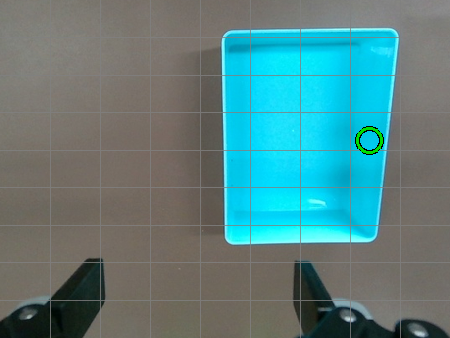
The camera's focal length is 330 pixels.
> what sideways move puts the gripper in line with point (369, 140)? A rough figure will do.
right 241 millimetres
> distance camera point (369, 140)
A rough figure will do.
500 millimetres
